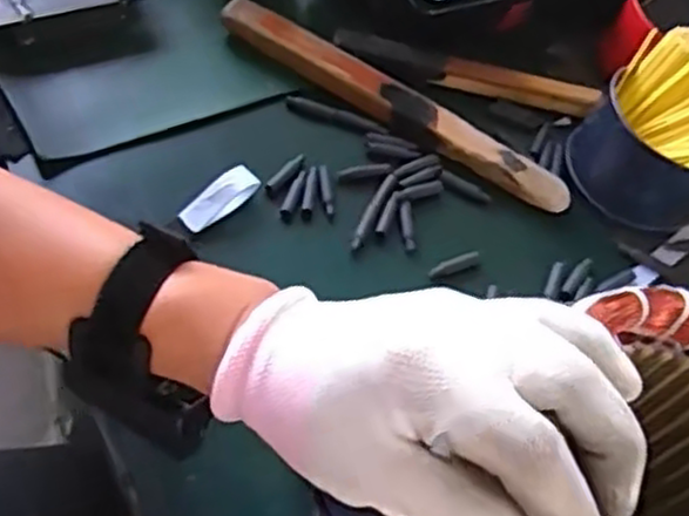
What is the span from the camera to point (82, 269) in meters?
0.335

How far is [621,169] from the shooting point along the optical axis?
0.602 meters

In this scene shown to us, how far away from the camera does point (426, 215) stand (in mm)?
576

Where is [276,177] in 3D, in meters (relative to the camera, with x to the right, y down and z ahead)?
(-0.047, -0.055, 0.559)

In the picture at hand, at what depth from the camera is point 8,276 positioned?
0.330 metres

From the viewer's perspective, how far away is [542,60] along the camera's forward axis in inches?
28.38

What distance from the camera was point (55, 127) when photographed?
0.525 metres

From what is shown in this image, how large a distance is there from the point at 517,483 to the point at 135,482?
0.773 ft

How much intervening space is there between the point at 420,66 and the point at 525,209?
5.13 inches

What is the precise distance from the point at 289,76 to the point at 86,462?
0.315 m

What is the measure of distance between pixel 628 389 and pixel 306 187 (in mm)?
289

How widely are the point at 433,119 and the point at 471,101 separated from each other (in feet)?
0.197

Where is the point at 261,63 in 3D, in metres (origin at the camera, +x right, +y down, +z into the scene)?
(-0.063, -0.145, 0.608)

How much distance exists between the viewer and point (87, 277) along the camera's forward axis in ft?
1.102

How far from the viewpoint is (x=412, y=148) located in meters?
0.594

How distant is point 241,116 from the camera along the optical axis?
0.581m

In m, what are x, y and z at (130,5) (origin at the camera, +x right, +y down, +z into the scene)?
(-0.156, -0.184, 0.581)

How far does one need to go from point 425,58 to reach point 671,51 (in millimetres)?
169
